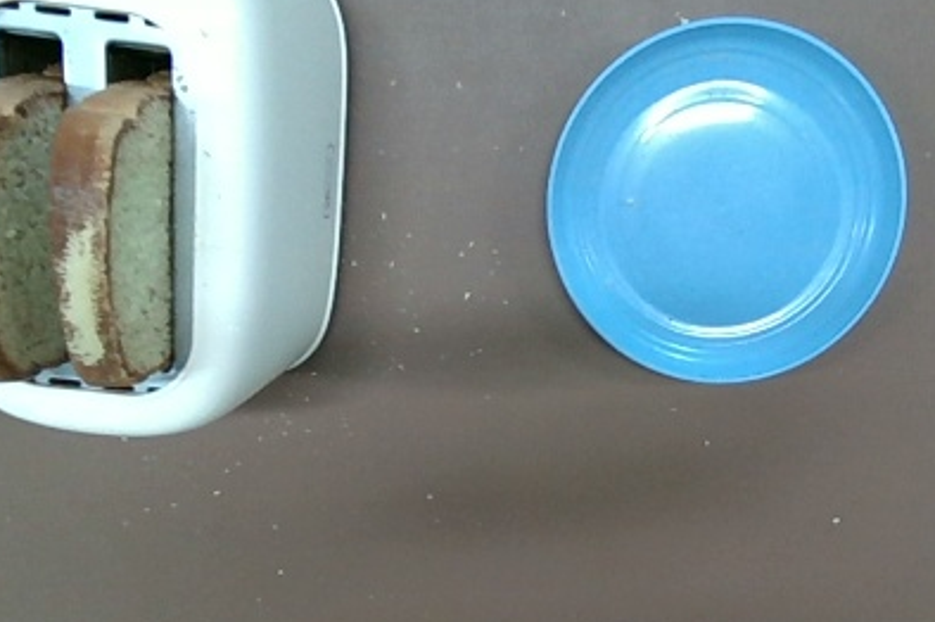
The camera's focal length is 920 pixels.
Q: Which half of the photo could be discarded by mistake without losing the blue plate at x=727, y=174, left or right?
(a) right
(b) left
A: b
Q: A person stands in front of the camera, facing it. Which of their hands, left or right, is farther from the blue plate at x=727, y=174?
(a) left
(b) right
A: b
